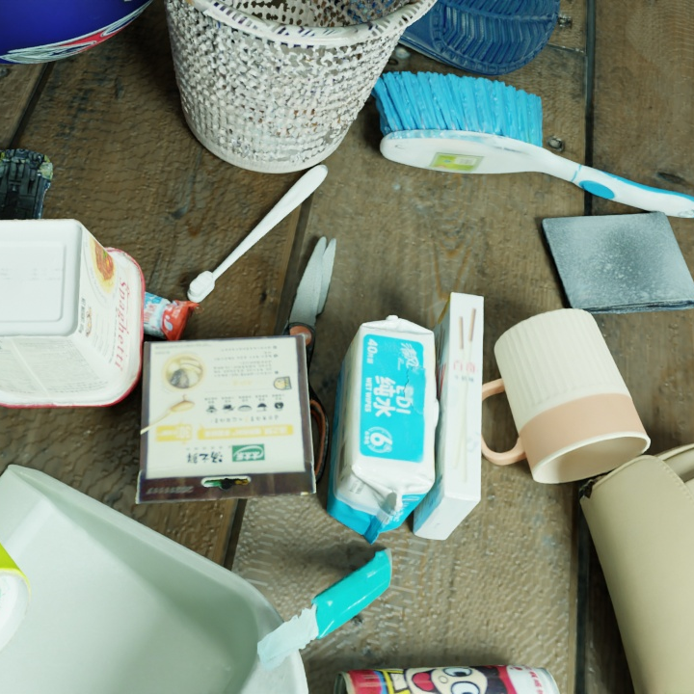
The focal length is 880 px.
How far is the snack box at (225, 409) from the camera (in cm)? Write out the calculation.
Edge pixels: (140, 420), (311, 420)
True span ≈ 11.5 cm
Apparent span = 311 - 140 = 171 px
Depth = focal length * true span / apparent span = 880 * 11.5 / 171 = 59.2 cm
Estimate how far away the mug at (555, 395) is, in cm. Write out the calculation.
Edge pixels: (565, 309), (565, 482)
True span ≈ 12.8 cm
Apparent span = 482 - 309 = 173 px
Depth = focal length * true span / apparent span = 880 * 12.8 / 173 = 65.1 cm
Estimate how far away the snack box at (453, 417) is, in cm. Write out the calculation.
Edge pixels: (470, 294), (443, 539)
True span ≈ 17.5 cm
Apparent span = sqrt((470 - 443)^2 + (539 - 294)^2) = 246 px
Depth = focal length * true span / apparent span = 880 * 17.5 / 246 = 62.6 cm
